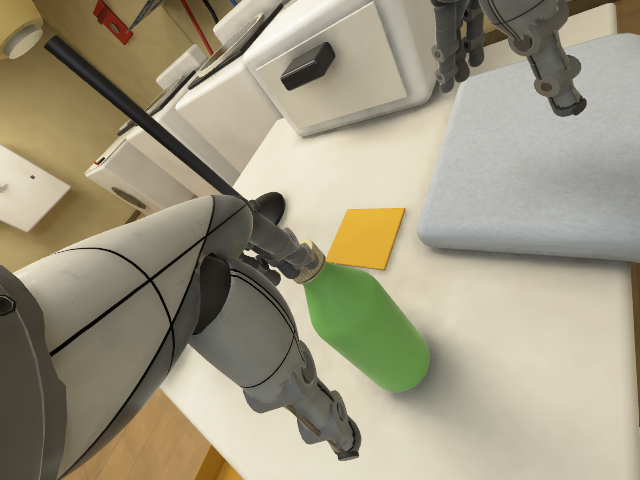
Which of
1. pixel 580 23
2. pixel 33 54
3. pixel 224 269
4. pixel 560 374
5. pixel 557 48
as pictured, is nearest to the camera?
pixel 224 269

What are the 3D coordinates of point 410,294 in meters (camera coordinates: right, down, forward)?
(0.135, 0.082, 0.407)

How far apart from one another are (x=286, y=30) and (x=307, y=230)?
0.460 metres

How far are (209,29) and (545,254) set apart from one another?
12.294ft

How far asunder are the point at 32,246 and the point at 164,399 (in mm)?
3747

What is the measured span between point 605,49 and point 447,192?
30.5 cm

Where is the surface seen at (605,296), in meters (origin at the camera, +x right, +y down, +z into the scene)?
(0.304, 0.060, 0.290)

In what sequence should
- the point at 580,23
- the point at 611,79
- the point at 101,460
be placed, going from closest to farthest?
the point at 611,79, the point at 580,23, the point at 101,460

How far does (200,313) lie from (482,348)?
0.351m

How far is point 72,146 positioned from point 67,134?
172 millimetres

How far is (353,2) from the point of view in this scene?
1.709 feet

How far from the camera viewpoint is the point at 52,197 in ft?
12.146

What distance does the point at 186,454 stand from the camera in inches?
59.25

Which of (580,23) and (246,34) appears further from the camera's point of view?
(246,34)

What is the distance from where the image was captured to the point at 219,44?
3.034 m

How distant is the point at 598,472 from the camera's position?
23.1 centimetres

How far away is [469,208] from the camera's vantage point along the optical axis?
0.372m

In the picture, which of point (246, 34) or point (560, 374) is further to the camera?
point (246, 34)

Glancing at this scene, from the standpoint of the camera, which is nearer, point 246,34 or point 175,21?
point 246,34

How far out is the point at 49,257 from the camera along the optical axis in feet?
0.203

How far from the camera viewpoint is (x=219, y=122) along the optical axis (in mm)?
1687

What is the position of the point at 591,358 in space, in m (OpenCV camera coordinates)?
(0.270, 0.118, 0.270)

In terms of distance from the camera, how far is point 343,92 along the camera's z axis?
0.686 m
